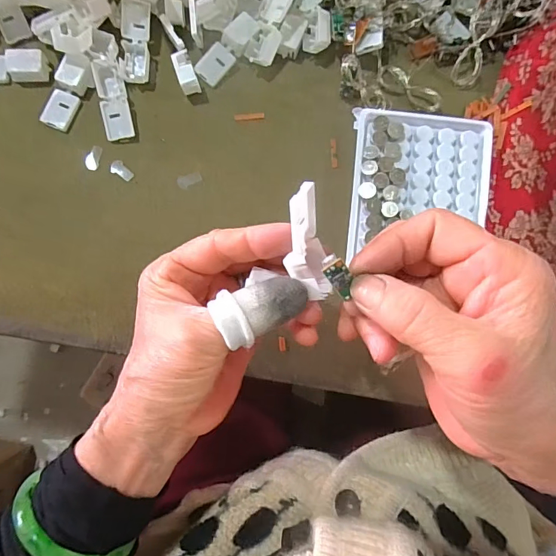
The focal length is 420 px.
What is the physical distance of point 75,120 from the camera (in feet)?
0.982

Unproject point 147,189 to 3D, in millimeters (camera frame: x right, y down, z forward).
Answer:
(-93, -63, 296)

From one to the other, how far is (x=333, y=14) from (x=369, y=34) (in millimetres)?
29

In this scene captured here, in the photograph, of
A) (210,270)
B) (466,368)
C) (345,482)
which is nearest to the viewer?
(466,368)

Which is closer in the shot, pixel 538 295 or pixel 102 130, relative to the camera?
pixel 538 295

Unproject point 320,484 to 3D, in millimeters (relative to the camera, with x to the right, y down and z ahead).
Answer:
(29, 144, 291)

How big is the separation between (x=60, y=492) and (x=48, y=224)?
176 mm

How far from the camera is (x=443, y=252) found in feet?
0.590

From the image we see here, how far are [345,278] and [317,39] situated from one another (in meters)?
0.208

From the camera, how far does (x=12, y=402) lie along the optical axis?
0.935 m

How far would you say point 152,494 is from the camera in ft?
0.777

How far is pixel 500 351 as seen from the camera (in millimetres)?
152

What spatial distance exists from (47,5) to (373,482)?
40.4 cm

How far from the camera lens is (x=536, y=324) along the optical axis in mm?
158

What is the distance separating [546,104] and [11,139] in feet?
1.266

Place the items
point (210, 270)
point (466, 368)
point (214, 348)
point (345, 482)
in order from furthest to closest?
point (345, 482) → point (210, 270) → point (214, 348) → point (466, 368)

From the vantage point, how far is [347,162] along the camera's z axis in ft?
1.004

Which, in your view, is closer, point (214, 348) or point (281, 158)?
point (214, 348)

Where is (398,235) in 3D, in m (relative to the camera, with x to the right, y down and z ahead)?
(0.052, -0.018, 0.182)

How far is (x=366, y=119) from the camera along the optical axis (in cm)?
30.0

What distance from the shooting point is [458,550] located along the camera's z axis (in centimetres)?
28.7

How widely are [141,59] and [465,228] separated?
26.0cm
